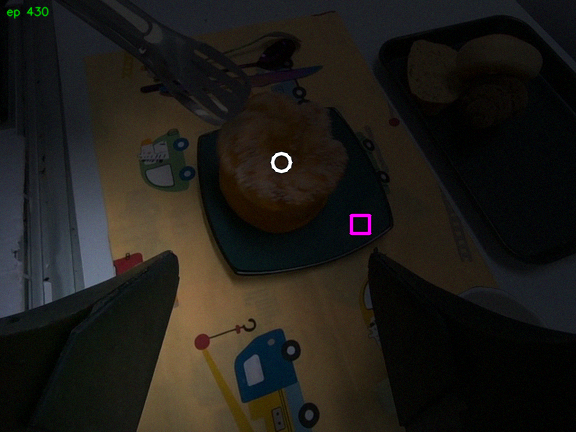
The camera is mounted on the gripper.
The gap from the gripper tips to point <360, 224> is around 22.3 cm.
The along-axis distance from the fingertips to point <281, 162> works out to 15.3 cm.
